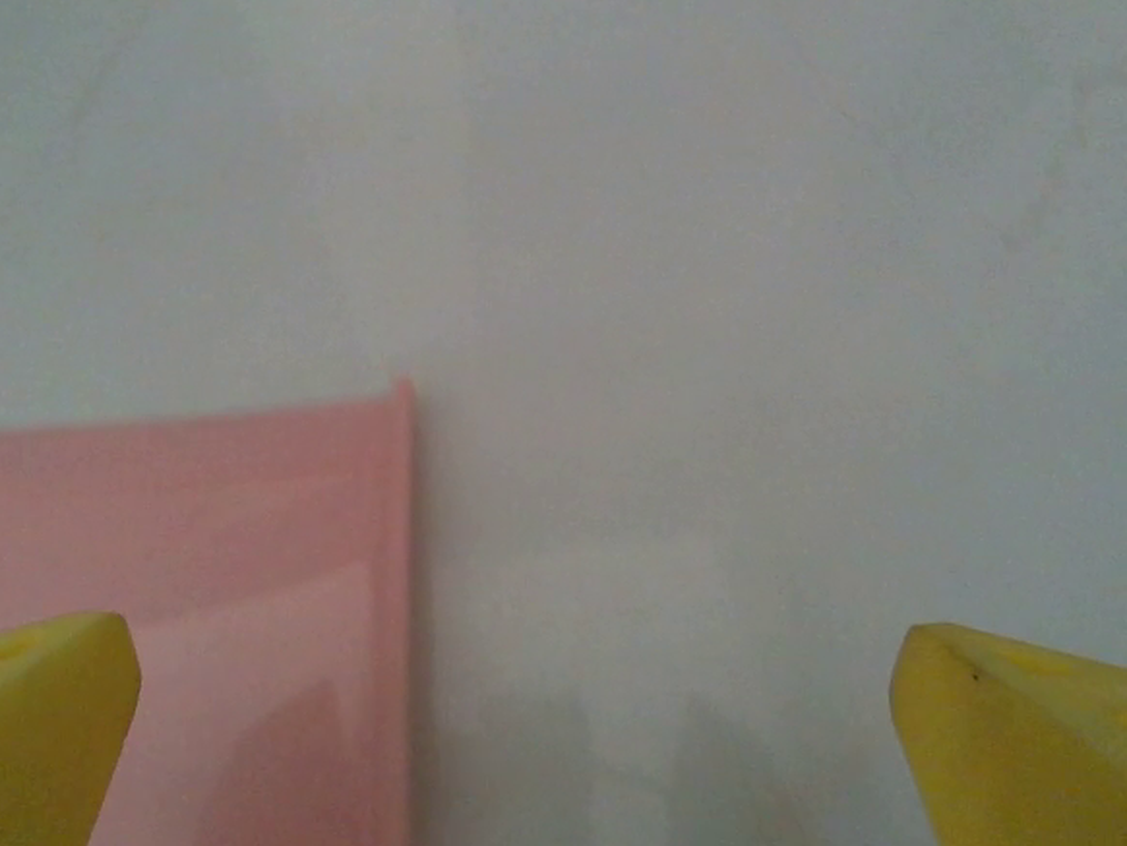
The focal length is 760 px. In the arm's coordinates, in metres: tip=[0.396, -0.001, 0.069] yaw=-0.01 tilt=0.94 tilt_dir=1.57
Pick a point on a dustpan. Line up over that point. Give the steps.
Dustpan: at (161, 562)
Where the gripper would land: (512, 696)
Error right in the image ≈ -0.070 m
Error up in the image ≈ 0.024 m
Image right, in the arm's axes = (cos(yaw), sin(yaw)) = (cos(-0.01), sin(-0.01)) = (1.000, -0.010)
Image up, in the arm's axes = (-sin(yaw), cos(yaw)) = (0.010, 1.000)
Move = error right · image right + error up · image up = -0.070 · (1.000, -0.010) + 0.024 · (0.010, 1.000) = (-0.070, 0.025) m
Target = tip + move = (0.396, -0.001) + (-0.070, 0.025) = (0.326, 0.024) m
Length of the move = √((-0.070)² + 0.025²) = 0.074 m
Lined up to begin with (within 0.02 m)? 0.074 ≥ 0.02, so no
